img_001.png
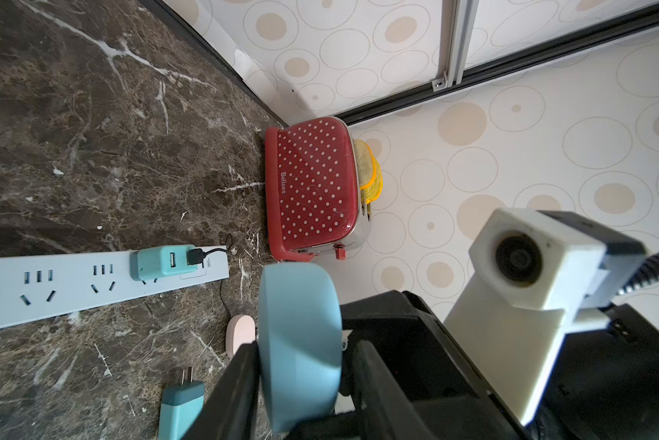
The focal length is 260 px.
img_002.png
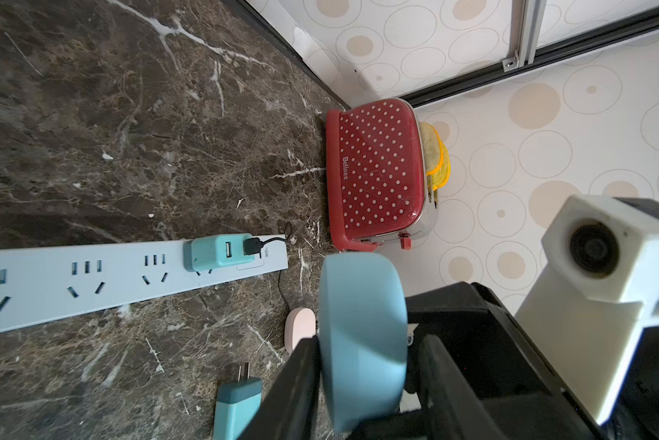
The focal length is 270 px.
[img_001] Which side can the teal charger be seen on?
Left
